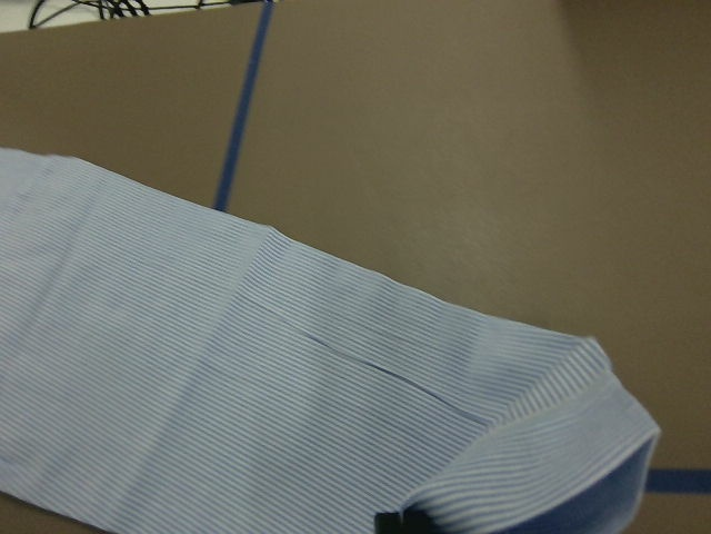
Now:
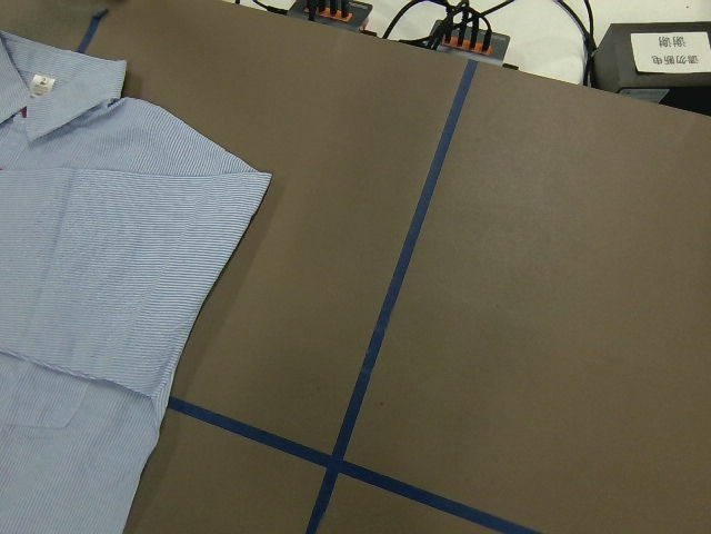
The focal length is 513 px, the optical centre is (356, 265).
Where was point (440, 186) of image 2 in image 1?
[258, 107]
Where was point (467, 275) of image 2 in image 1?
[307, 178]
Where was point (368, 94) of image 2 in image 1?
[166, 57]
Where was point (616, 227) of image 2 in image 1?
[469, 84]
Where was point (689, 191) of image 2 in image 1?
[537, 33]
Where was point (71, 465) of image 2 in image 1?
out of view
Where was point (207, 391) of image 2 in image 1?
out of view
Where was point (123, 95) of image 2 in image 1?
out of view
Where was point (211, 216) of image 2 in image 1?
out of view
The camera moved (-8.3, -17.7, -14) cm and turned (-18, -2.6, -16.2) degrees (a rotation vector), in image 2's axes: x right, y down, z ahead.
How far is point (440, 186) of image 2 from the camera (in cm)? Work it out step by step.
In image 1: (258, 107)
Lens distortion: small
Without the rotation = (258, 107) rotated by (18, 2.6, 16.2) degrees = (348, -115)
Shift in y = -115 - 186 = -301 px
Pixels from centre = -115 - 265 = -380 px
Depth = (focal length × move down - pixels from centre × move ahead) / shift = (513 × (-17.7) - (-380) × (-14)) / (-301) = (-9080.1 - 5320) / (-301) = -14400.1 / (-301) = 47.8 cm
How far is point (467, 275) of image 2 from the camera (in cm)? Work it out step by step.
In image 1: (307, 178)
Lens distortion: small
Without the rotation = (307, 178) rotated by (18, 2.6, 16.2) degrees = (380, -9)
Shift in y = -9 - 275 = -284 px
Pixels from centre = -9 - 265 = -274 px
Depth = (focal length × move down - pixels from centre × move ahead) / shift = (513 × (-17.7) - (-274) × (-14)) / (-284) = (-9080.1 - 3836) / (-284) = -12916.1 / (-284) = 45.5 cm
